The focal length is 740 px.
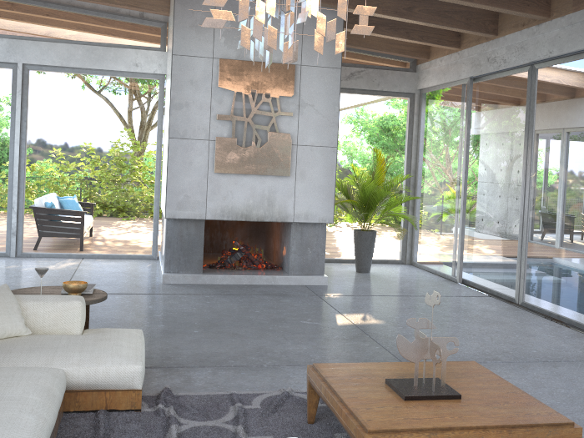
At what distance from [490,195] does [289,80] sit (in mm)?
2882

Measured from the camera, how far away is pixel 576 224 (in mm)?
7324

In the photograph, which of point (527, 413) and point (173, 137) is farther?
point (173, 137)

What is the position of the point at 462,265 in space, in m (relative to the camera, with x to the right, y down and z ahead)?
(2.27, 0.62, 9.81)

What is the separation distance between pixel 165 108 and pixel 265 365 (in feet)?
18.5

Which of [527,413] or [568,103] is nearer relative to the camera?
[527,413]

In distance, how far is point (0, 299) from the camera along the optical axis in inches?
185

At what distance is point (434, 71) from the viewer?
10718mm

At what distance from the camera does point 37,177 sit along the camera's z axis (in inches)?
412

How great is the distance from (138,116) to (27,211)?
2.04m

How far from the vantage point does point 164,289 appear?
8438 millimetres

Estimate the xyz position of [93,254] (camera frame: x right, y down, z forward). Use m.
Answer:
(-2.82, 0.50, 10.71)

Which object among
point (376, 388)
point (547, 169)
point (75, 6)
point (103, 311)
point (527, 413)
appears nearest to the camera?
point (527, 413)

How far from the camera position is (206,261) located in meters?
10.1

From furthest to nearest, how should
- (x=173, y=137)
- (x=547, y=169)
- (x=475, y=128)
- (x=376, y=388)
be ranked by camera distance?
(x=475, y=128), (x=173, y=137), (x=547, y=169), (x=376, y=388)

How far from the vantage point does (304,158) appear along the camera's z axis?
9.01m

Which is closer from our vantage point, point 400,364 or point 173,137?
point 400,364

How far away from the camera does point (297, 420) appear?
428cm

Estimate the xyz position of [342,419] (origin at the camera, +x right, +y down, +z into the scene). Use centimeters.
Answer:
(24, 94, 350)

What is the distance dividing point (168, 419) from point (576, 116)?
5224 mm

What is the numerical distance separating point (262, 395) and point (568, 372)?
2.44m

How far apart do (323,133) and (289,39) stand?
5764 mm

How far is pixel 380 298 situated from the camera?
845cm
